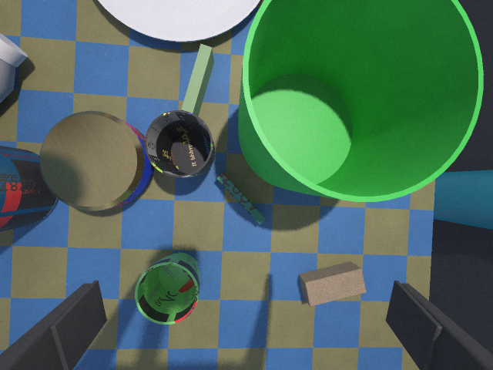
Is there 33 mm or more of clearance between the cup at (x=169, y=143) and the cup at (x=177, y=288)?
yes
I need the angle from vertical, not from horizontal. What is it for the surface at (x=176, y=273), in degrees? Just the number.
90
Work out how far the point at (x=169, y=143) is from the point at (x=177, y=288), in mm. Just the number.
143
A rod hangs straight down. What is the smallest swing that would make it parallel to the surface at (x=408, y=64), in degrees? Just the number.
0
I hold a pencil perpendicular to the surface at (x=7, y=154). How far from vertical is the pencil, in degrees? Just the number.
89
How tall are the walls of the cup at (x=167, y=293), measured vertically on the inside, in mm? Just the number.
39
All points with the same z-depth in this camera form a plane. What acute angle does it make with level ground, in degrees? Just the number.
4
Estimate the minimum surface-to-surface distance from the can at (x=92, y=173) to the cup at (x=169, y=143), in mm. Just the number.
13
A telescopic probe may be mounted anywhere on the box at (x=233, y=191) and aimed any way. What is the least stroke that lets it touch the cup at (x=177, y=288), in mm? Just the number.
69
